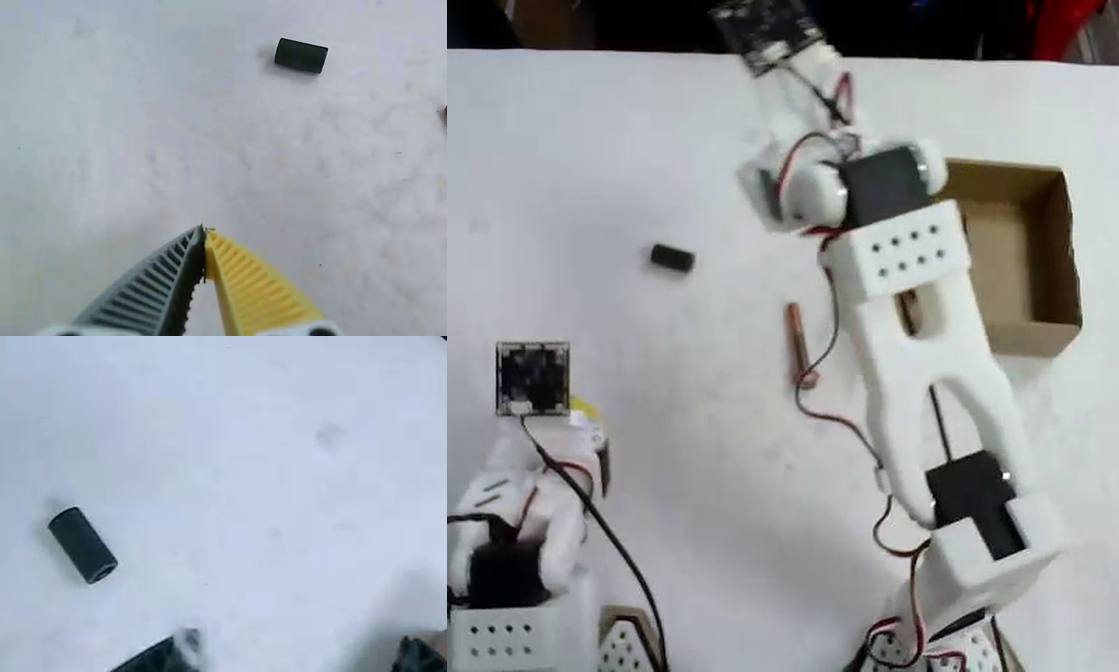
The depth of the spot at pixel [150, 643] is eleven inches.
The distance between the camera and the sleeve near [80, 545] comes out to eleven inches.
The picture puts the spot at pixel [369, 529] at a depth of twelve inches.
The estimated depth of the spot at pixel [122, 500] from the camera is twelve inches.
